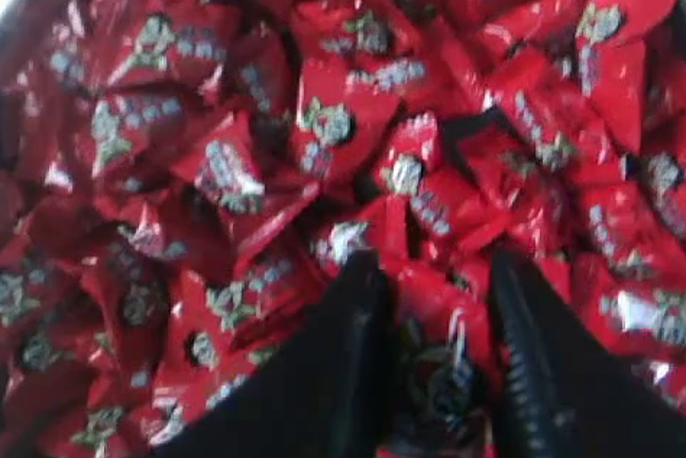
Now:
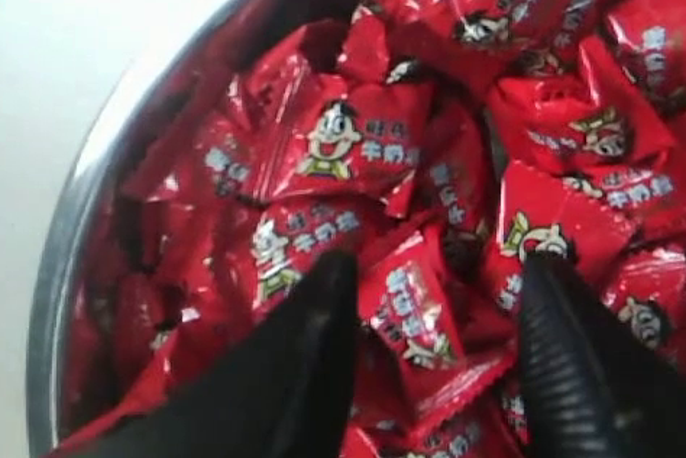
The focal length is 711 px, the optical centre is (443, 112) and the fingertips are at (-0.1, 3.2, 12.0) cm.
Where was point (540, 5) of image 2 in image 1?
out of view
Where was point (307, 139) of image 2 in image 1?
[133, 43]
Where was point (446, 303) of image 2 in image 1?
[255, 166]
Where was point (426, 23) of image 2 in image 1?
out of view
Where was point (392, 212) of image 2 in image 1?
[207, 98]
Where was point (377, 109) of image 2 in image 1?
[189, 18]
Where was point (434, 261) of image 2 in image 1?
[244, 136]
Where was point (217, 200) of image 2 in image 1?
[62, 94]
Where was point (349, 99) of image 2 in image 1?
[166, 10]
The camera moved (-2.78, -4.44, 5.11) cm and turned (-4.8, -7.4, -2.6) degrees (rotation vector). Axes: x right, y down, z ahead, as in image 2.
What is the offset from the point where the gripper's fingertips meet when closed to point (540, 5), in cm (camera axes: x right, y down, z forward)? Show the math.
Same point in image 1: out of view, so can't triangulate
Depth by eye: about 14.6 cm
Right of the camera = (x - centre x) * depth / focal length = (540 - 443) * 14.6 / 711 = 2.0 cm
Down from the camera = (y - centre y) * depth / focal length = (5 - 112) * 14.6 / 711 = -2.2 cm
From the fingertips = (right, down, depth) - fingertips = (2.0, -2.2, 14.6) - (-0.1, 3.2, 12.0) = (2.1, -5.4, 2.6) cm
Between the fingers? no
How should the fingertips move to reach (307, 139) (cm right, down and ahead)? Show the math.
Same point in image 1: (133, 43)
Lens distortion: small
Corrected for the turn = (133, 43) rotated by (4.8, 7.4, 2.6) degrees = (239, -25)
Disparity in y = -25 - 139 = -164 px
Pixels from centre = -25 - 112 = -137 px
Depth = (focal length * move down - pixels from centre * move ahead) / disparity = (711 * (-4.44) - (-137) * 5.11) / (-164) = (-3156.84 - (-700.07)) / (-164) = -2456.77 / (-164) = 15.0 cm
Right of the camera = (x - centre x) * depth / focal length = (307 - 443) * 15.0 / 711 = -2.9 cm
Down from the camera = (y - centre y) * depth / focal length = (139 - 112) * 15.0 / 711 = 0.6 cm
From the fingertips = (right, down, depth) - fingertips = (-2.9, 0.6, 15.0) - (-0.1, 3.2, 12.0) = (-2.8, -2.6, 3.0) cm
Between the fingers? no
